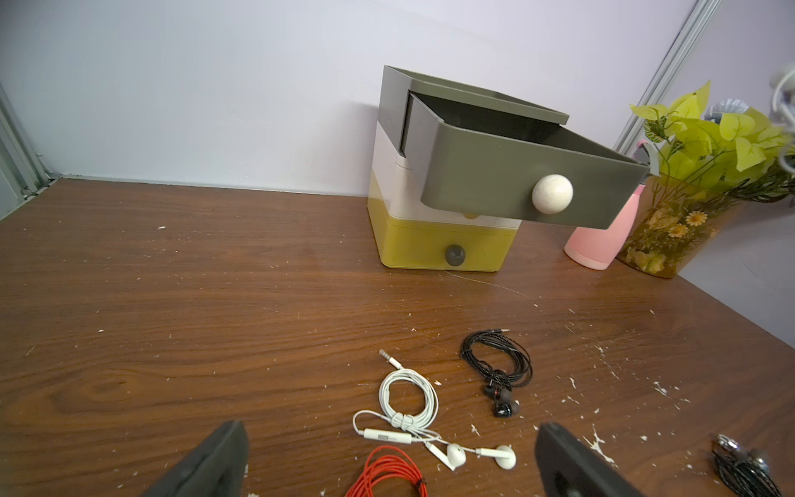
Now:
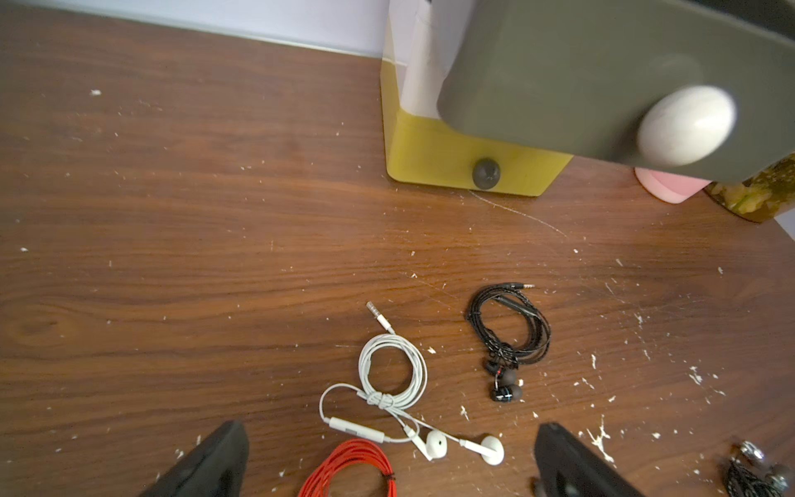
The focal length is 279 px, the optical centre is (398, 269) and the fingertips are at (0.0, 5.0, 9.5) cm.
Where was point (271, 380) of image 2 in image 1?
[306, 415]
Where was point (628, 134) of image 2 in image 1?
[528, 201]
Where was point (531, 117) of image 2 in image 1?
[471, 196]
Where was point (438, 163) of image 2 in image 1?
[419, 251]
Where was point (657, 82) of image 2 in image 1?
[532, 175]
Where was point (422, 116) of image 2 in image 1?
[405, 219]
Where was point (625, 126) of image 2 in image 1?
[525, 197]
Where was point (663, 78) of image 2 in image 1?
[534, 174]
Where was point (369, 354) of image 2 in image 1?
[387, 385]
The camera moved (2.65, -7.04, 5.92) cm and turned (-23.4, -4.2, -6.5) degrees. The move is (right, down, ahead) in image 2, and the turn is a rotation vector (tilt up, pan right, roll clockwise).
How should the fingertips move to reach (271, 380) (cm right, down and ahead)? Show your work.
In image 1: (306, 415)
Lens distortion: small
Corrected for the turn = (306, 415) rotated by (23.4, 4.2, 6.5) degrees = (329, 280)
Shift in y = 280 − 380 = -100 px
Pixels from centre = 280 − 269 = 11 px
Depth = (focal length × move down − pixels from centre × move ahead) ÷ shift = (279 × (-7.04) − 11 × 5.92) ÷ (-100) = (-1964.16 − 65.12) ÷ (-100) = -2029.28 ÷ (-100) = 20.3 cm
Right of the camera ≈ -9.2 cm
Down from the camera ≈ 7.5 cm
Offset = (right, down, depth) − fingertips = (-9.2, 7.5, 20.3) − (0.0, 5.0, 9.5) = (-9.2, 2.5, 10.8) cm
Would the fingertips close on that exact spot? no
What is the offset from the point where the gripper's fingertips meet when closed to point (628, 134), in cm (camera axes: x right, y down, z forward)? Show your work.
In image 1: (528, 201)
Lens distortion: small
Corrected for the turn = (528, 201) rotated by (23.4, 4.2, 6.5) degrees = (601, 74)
Shift in y = 74 − 134 = -60 px
Pixels from centre = 74 − 269 = -195 px
Depth = (focal length × move down − pixels from centre × move ahead) ÷ shift = (279 × (-7.04) − (-195) × 5.92) ÷ (-60) = (-1964.16 − (-1154.4)) ÷ (-60) = -809.76 ÷ (-60) = 13.5 cm
Right of the camera ≈ 11.2 cm
Down from the camera ≈ -6.2 cm
Offset = (right, down, depth) − fingertips = (11.2, -6.2, 13.5) − (0.0, 5.0, 9.5) = (11.2, -11.2, 4.0) cm
Would the fingertips close on that exact spot? no
